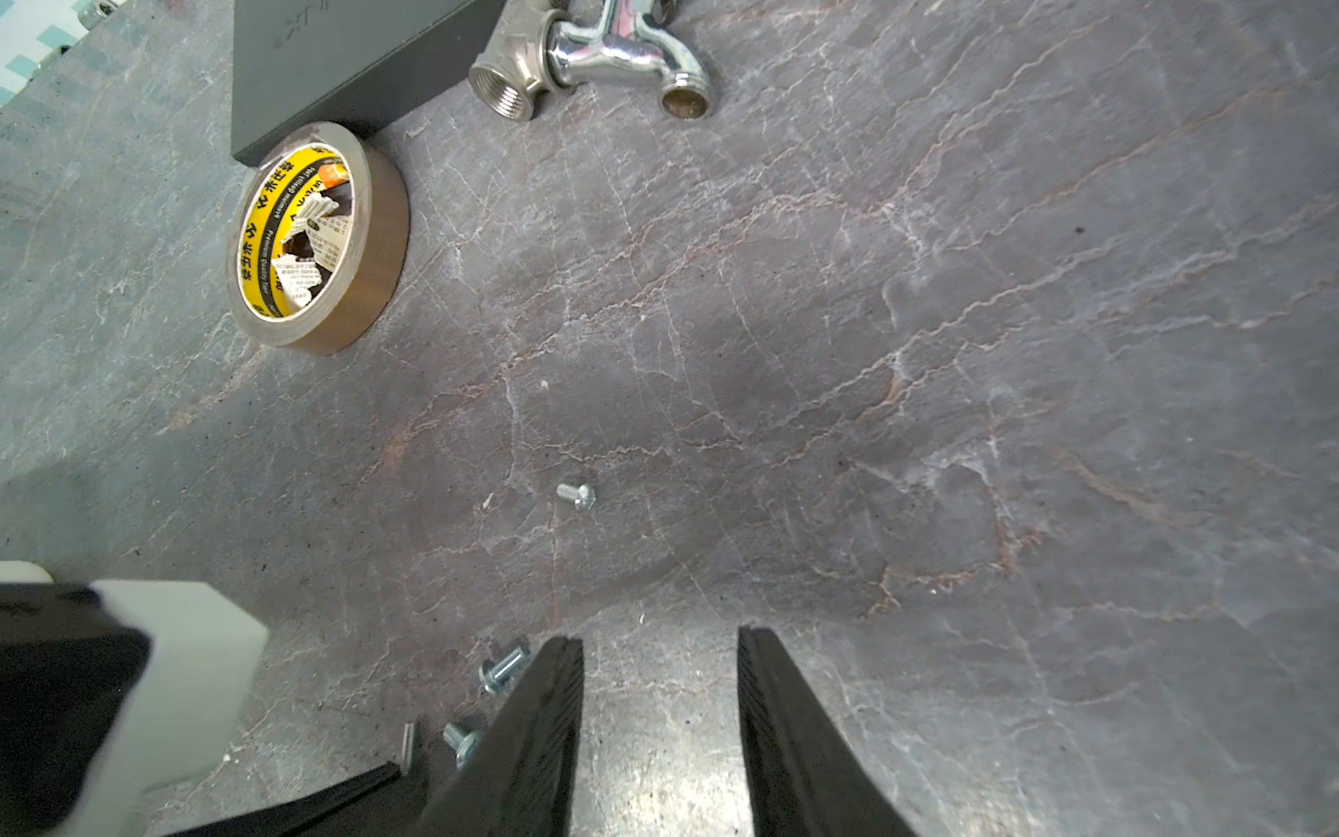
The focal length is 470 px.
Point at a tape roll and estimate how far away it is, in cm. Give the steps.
Position in the image: (318, 318)
Edges: (287, 346), (352, 134)
Apparent size = √((352 - 287)² + (346 - 134)²) = 222 px
Actual size ≈ 9.5 cm
Depth = focal length × actual size / apparent size = 470 × 9.5 / 222 = 20.1 cm
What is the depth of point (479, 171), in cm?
21.1
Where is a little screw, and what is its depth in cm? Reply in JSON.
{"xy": [457, 742], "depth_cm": 17.0}
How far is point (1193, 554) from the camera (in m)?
0.111
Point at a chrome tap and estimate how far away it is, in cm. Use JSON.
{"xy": [546, 54], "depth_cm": 17.9}
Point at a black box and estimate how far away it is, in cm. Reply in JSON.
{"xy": [346, 62], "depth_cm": 21.7}
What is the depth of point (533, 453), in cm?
17.9
